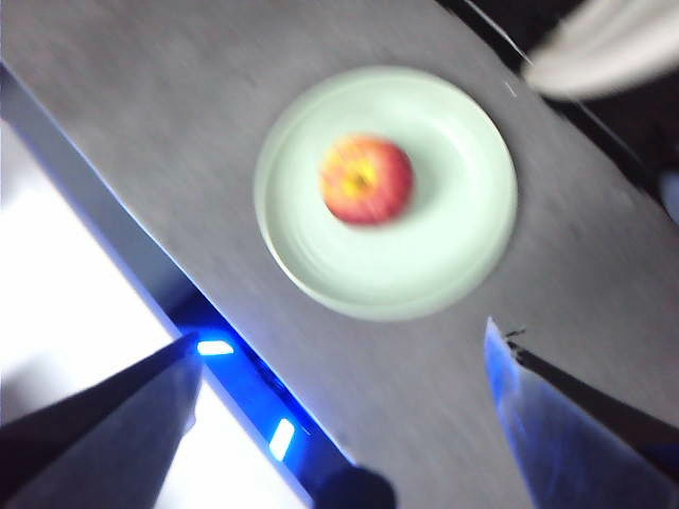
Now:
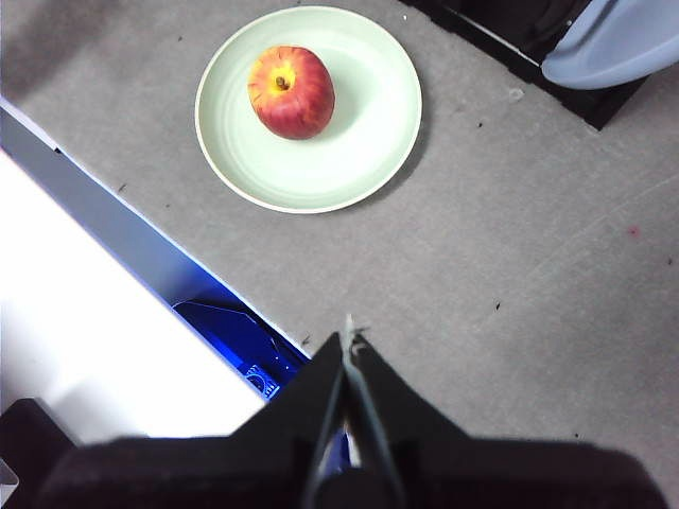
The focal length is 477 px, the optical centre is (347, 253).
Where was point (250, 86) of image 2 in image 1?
[323, 178]
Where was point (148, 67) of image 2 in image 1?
[210, 107]
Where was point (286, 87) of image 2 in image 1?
[363, 184]
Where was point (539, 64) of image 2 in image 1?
[659, 177]
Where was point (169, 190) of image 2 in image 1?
[221, 256]
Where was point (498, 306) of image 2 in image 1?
hidden
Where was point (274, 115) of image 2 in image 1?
[344, 213]
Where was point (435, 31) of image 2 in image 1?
[541, 106]
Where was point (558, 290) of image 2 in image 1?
hidden
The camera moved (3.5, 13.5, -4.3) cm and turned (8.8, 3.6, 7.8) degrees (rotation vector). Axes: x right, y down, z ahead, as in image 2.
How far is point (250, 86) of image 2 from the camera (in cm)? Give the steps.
In image 1: (323, 178)
Lens distortion: small
Corrected for the turn = (323, 178) rotated by (-8.8, -3.6, -7.8) degrees = (288, 257)
Parallax in y = 257 - 86 = 171 px
Pixels from centre = 257 - 253 = 4 px
Depth = (focal length × move down - pixels from centre × move ahead) / parallax = (477 × 13.5 - 4 × (-4.3)) / 171 = (6439.5 - (-17.2)) / 171 = 6456.7 / 171 = 37.8 cm
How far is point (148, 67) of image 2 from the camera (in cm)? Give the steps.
In image 1: (210, 107)
Lens distortion: small
Corrected for the turn = (210, 107) rotated by (-8.8, -3.6, -7.8) degrees = (168, 203)
Parallax in y = 203 - 67 = 136 px
Pixels from centre = 203 - 253 = -50 px
Depth = (focal length × move down - pixels from centre × move ahead) / parallax = (477 × 13.5 - (-50) × (-4.3)) / 136 = (6439.5 - 215) / 136 = 6224.5 / 136 = 45.8 cm
